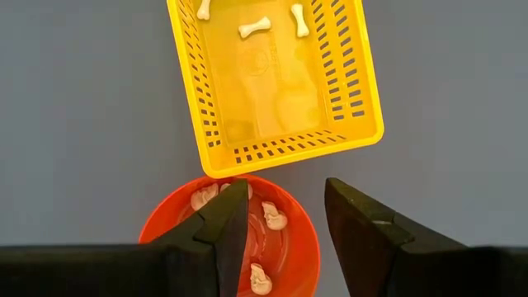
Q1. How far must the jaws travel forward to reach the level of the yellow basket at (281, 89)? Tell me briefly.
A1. Around 4.7 inches forward.

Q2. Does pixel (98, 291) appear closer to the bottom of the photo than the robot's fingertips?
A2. Yep.

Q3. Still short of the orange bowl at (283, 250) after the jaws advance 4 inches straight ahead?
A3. Nope

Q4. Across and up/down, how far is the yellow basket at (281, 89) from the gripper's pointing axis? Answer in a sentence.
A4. You'd move 0.2 inches right and 1.0 inches up.

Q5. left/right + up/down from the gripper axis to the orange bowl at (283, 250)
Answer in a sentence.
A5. It's 0.2 inches right and 3.6 inches down in the gripper's frame.

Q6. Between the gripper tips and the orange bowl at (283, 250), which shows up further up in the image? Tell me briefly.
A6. The gripper tips are further up in the image.

